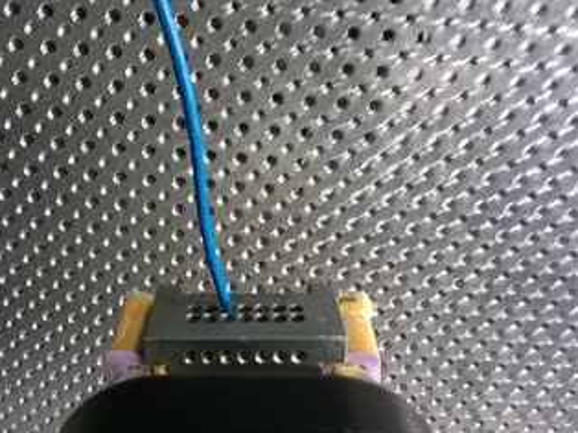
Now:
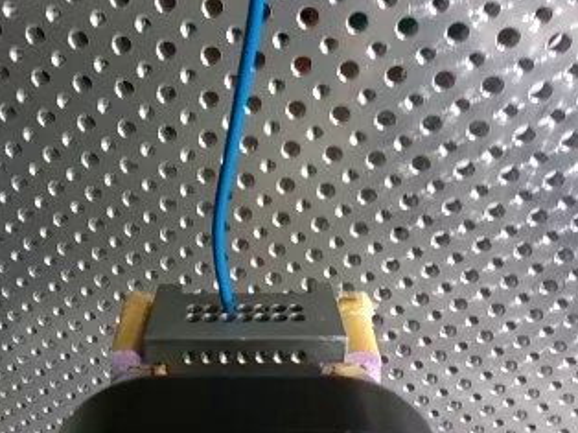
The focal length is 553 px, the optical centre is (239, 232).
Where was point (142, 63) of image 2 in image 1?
[20, 206]
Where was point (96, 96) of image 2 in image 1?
out of view
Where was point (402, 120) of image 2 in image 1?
[187, 236]
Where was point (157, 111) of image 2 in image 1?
[32, 234]
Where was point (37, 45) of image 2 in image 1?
out of view
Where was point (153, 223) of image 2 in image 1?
[37, 308]
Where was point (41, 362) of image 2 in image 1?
out of view
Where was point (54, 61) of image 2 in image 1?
out of view
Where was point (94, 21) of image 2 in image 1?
out of view
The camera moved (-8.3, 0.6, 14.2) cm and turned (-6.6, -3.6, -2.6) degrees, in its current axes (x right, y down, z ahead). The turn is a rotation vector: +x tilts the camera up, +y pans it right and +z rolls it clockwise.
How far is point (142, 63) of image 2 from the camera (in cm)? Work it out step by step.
Match in image 1: (20, 206)
Lens distortion: small
With the camera's turn undone = (20, 206) rotated by (6.6, 3.6, 2.6) degrees = (60, 134)
Disparity in x = 60 − 142 = -82 px
Pixels from centre = 60 − 239 = -179 px
Depth = (focal length × move right − pixels from centre × move ahead) ÷ disparity = (553 × (-8.3) − (-179) × 14.2) ÷ (-82) = (-4589.9 − (-2541.8)) ÷ (-82) = -2048.1 ÷ (-82) = 25.0 cm
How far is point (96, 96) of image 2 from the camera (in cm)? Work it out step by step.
Match in image 1: out of view, so can't triangulate
Depth ≈ 26.0 cm
